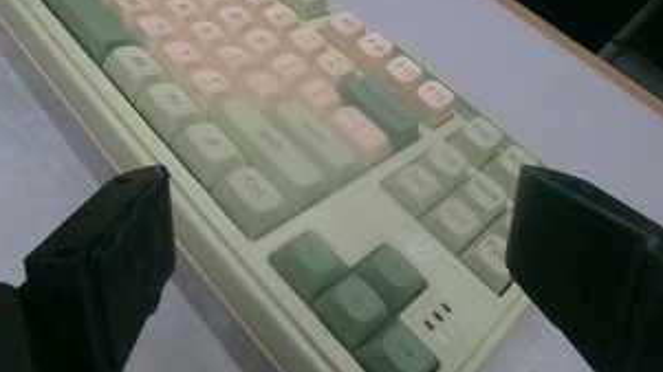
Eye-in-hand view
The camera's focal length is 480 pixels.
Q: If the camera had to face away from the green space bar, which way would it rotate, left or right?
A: Right
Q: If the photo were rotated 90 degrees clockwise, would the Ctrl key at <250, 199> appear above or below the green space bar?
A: Below
